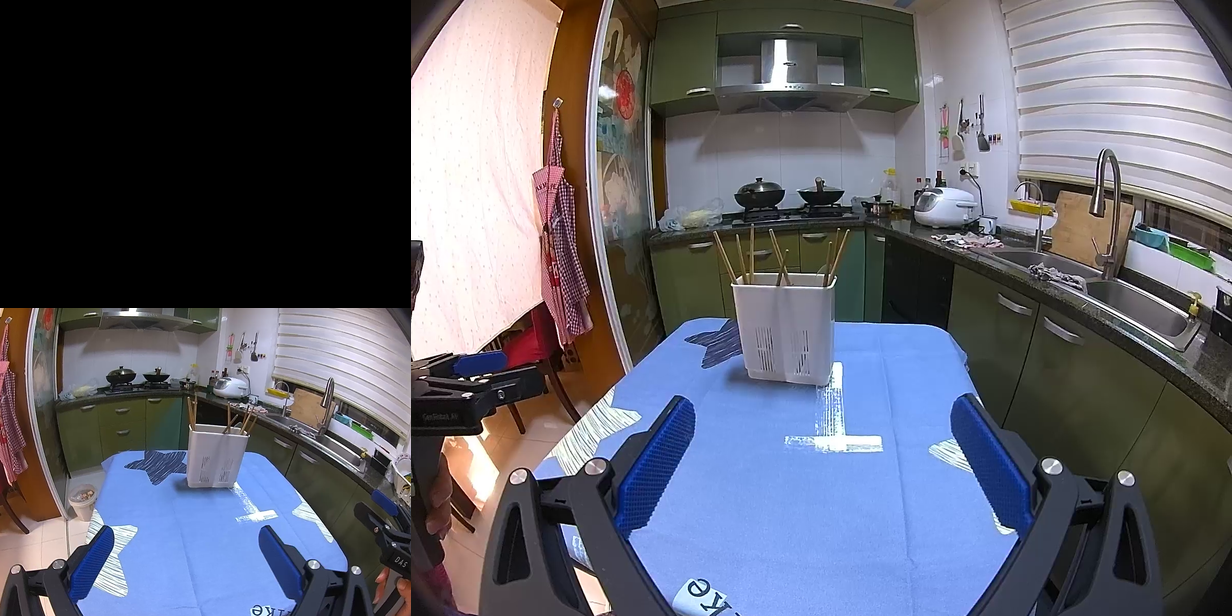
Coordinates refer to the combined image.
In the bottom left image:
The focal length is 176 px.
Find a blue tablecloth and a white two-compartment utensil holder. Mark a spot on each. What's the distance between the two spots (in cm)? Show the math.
Blue tablecloth: at (202, 549), depth ≈ 31.7 cm
White two-compartment utensil holder: at (216, 458), depth ≈ 42.5 cm
Difference in the image plane ≈ 19.1 cm
Depth difference = 42.5 - 31.7 = 10.8 cm
Straight-line distance = √(difference in the image plane² + depth difference²) = √(19.1² + 10.8²) = 21.9 cm
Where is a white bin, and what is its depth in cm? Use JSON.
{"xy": [83, 500], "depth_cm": 114.8}
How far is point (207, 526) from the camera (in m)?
0.36
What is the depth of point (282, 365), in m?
1.23
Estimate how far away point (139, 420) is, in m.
1.64
